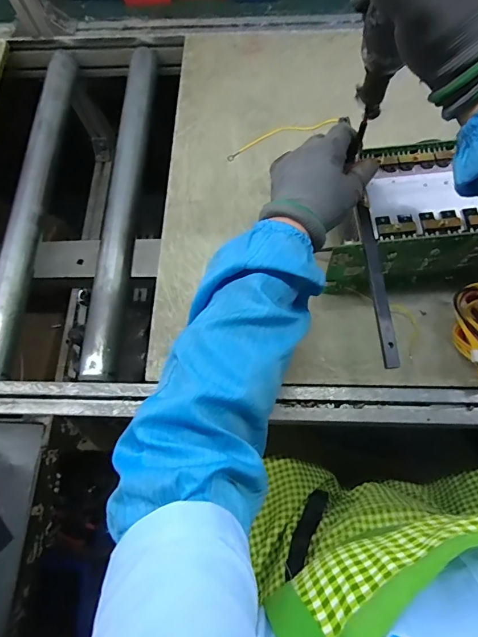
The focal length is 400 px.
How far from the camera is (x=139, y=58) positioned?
2.251 feet

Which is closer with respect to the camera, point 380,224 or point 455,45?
point 455,45

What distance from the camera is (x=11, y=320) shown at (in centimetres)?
57.5

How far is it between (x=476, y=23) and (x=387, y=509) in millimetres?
486

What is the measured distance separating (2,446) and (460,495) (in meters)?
0.616

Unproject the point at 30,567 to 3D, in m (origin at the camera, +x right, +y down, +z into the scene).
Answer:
(-0.219, 0.263, 0.446)

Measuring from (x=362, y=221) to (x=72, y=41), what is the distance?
0.667 metres

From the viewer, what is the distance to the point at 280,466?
59.1cm

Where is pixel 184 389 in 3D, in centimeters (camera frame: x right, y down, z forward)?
(-3.8, 5.0, 29.1)

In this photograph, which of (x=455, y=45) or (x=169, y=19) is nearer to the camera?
(x=455, y=45)

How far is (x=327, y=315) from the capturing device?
1.654ft

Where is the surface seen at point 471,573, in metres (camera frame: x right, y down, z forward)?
(0.129, 0.140, 0.219)

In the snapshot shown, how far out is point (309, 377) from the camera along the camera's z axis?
0.484 metres

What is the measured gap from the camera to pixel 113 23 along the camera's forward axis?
71.1cm

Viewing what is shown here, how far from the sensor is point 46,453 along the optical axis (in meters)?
0.472

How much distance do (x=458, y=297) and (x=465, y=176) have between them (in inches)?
9.59

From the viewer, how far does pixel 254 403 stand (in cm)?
30.4

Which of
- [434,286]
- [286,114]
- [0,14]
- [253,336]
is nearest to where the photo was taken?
[253,336]

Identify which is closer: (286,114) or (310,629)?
(310,629)

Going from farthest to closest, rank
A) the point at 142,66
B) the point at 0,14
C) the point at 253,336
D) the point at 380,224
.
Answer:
the point at 0,14 > the point at 142,66 > the point at 380,224 > the point at 253,336

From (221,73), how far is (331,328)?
0.455 metres

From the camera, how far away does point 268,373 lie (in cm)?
31.1

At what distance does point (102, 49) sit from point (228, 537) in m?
0.831
